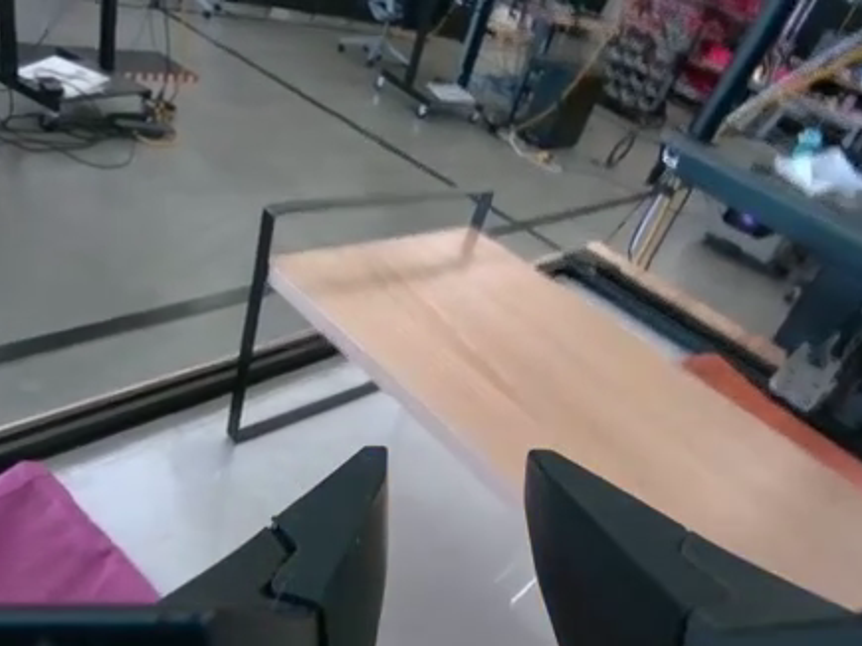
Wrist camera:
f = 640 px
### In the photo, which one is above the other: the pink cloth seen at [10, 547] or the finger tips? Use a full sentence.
The finger tips appear above the pink cloth seen at [10, 547] in the photo.

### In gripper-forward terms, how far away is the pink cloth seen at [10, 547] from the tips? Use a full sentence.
The axial distance from the jaws to the pink cloth is 187mm.

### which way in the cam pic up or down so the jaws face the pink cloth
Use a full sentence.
Going by the hand-eye camera, the hand must shift toward the pink cloth down.

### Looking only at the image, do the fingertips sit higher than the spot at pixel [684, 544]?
Yes.

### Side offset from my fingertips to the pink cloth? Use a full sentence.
Measured sideways from the fingers, the position of the pink cloth is 219mm to the left.

